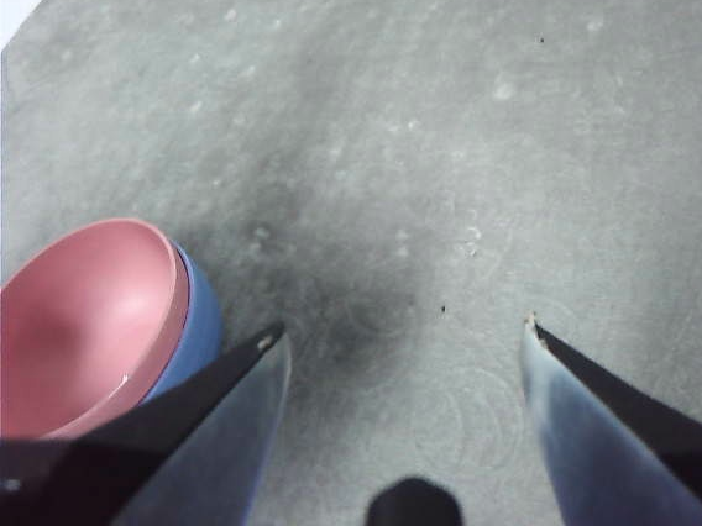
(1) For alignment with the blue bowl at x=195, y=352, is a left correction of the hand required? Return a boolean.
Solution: true
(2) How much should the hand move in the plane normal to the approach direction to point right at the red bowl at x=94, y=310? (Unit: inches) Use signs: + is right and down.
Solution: (-8.9, 5.1)
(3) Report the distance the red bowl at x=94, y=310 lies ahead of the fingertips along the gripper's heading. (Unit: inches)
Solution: 9.5
